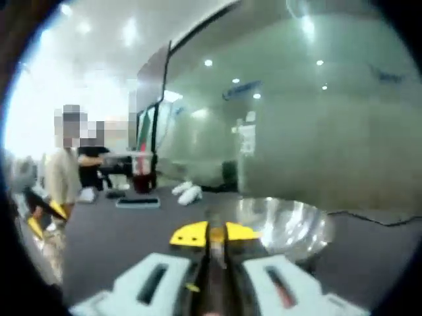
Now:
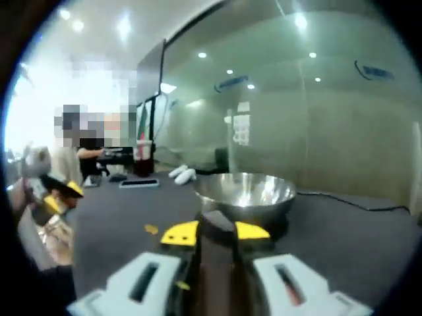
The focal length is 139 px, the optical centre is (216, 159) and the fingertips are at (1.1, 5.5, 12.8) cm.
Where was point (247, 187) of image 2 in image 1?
[270, 218]
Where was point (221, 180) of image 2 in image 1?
[238, 210]
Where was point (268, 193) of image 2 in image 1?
[295, 225]
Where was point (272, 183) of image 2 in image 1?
[300, 213]
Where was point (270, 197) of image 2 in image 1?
[297, 230]
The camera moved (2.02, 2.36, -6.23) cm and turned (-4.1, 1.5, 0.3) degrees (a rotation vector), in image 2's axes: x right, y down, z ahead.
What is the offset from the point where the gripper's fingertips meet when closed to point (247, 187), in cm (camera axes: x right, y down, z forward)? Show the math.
Match in image 1: (270, 218)
Lens distortion: too large to triangulate
Estimated depth ≈ 30.6 cm
Right of the camera ≈ 7.0 cm
Down from the camera ≈ 6.3 cm
Offset = (right, down, depth) - fingertips = (7.0, 6.3, 30.6) - (1.1, 5.5, 12.8) = (5.9, 0.8, 17.8) cm
Is that point where the fingertips would close? no
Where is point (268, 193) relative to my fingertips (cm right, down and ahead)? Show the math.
Match in image 1: (295, 225)
Lens distortion: too large to triangulate
Estimated depth ≈ 27.1 cm
Right of the camera ≈ 10.9 cm
Down from the camera ≈ 7.1 cm
Offset = (right, down, depth) - fingertips = (10.9, 7.1, 27.1) - (1.1, 5.5, 12.8) = (9.8, 1.6, 14.3) cm
Is that point where the fingertips would close? no
